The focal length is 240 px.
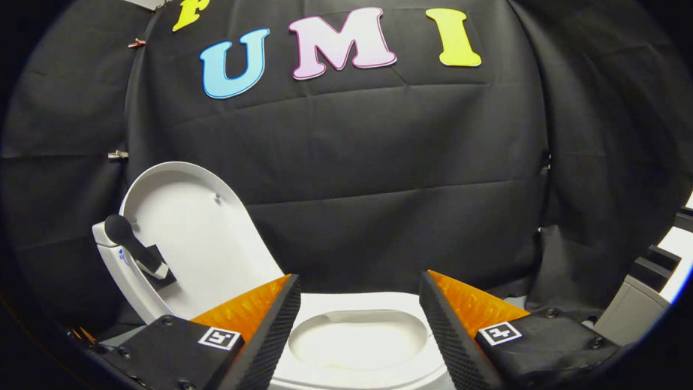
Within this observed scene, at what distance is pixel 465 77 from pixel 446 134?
25.2 cm

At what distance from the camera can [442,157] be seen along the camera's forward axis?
74.2 cm

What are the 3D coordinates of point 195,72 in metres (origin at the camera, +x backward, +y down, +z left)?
(-0.744, -0.569, 0.659)

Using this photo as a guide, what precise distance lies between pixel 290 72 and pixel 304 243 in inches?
27.62

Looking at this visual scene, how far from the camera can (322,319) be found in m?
0.476

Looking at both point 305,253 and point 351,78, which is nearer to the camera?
point 351,78

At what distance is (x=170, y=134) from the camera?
825 millimetres

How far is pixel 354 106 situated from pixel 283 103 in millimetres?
247

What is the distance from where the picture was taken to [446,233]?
0.805 meters

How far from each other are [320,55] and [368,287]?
3.296 feet

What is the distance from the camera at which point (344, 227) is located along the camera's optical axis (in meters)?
0.839

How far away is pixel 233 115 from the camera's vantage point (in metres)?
0.778

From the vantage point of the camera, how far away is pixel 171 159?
0.856 meters

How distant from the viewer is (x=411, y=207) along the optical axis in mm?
795

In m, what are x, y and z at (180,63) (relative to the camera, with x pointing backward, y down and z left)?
(-0.736, -0.653, 0.782)

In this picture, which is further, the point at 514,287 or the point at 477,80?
the point at 514,287
